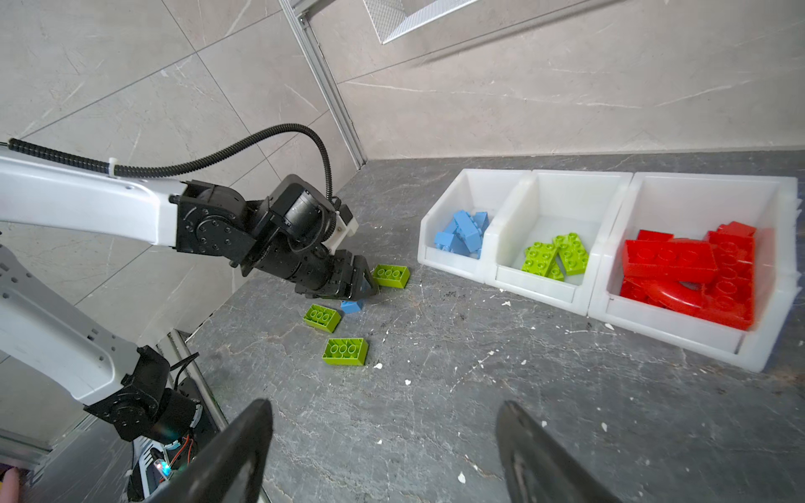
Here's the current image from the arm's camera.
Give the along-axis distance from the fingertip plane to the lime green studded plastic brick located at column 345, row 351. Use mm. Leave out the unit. 249
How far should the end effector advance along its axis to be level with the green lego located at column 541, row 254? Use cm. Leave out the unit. 27.9
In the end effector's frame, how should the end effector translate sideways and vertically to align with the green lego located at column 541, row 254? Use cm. right 21.6 / down 8.9
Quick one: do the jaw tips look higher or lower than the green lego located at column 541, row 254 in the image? lower
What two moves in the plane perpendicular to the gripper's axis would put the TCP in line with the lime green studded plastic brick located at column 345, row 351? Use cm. left 5.9 / down 22.5
